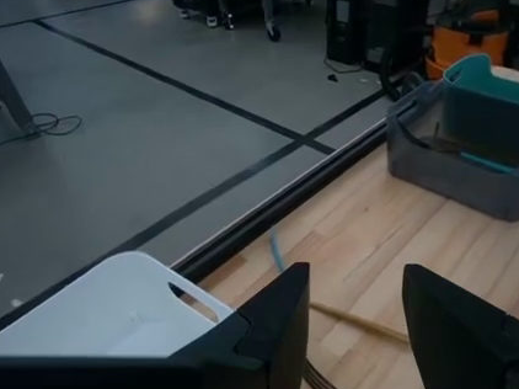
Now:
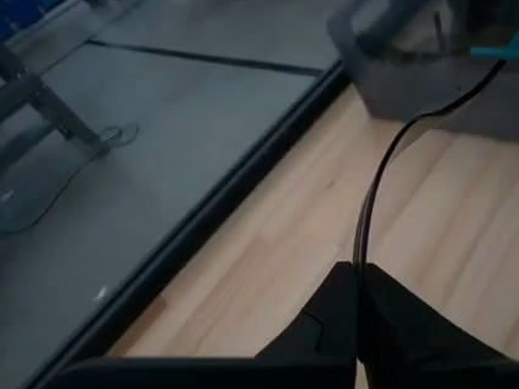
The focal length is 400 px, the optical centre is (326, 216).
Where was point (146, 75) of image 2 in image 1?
[99, 76]
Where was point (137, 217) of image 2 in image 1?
[58, 210]
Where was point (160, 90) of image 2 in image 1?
[112, 94]
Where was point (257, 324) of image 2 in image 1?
[320, 282]
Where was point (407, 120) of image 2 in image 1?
[415, 182]
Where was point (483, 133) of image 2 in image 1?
[464, 203]
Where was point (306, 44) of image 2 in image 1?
[269, 100]
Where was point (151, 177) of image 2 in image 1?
[84, 175]
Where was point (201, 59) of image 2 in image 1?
[162, 80]
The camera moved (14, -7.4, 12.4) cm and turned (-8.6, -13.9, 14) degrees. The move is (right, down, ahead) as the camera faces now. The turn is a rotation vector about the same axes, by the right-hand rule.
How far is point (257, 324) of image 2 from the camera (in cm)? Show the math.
In image 1: (320, 282)
Lens distortion: small
Without the rotation = (320, 282) rotated by (8.6, 13.9, -14) degrees = (427, 210)
Parallax in x = 427 - 257 = 170 px
Pixels from centre = 427 - 326 = 101 px
Depth = (focal length * move right - pixels from centre * move ahead) / parallax = (400 * 14 - 101 * 12.4) / 170 = (5600 - 1252.4) / 170 = 4347.6 / 170 = 25.6 cm
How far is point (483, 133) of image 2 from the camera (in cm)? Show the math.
In image 1: (464, 203)
Lens distortion: small
Without the rotation = (464, 203) rotated by (8.6, 13.9, -14) degrees = (573, 85)
Parallax in x = 573 - 483 = 90 px
Pixels from centre = 573 - 326 = 247 px
Depth = (focal length * move right - pixels from centre * move ahead) / parallax = (400 * 14 - 247 * 12.4) / 90 = (5600 - 3062.8) / 90 = 2537.2 / 90 = 28.2 cm
